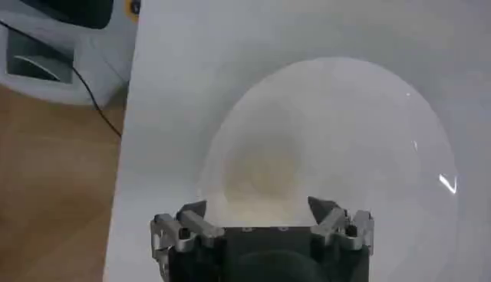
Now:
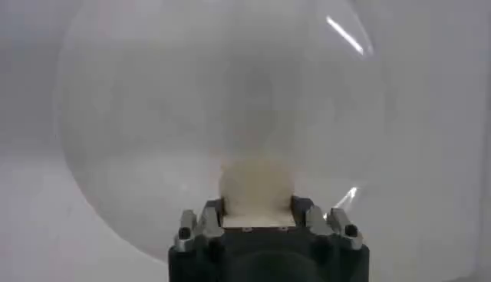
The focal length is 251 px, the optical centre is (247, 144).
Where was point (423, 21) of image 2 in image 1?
out of view
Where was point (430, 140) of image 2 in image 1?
out of view
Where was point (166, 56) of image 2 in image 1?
[286, 144]
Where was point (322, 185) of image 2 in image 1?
[395, 266]
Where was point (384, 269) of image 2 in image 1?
out of view
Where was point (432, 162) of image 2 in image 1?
out of view
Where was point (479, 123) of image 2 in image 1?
out of view
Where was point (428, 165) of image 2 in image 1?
out of view
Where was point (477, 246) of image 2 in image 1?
out of view
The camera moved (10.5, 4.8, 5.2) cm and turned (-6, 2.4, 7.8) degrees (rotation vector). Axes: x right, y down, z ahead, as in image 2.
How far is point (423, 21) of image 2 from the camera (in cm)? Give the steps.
Match in image 1: out of view, so can't triangulate
Depth by eye ≈ 29.4 cm
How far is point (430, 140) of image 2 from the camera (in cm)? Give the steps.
Match in image 1: out of view, so can't triangulate
Depth by eye ≈ 31.0 cm
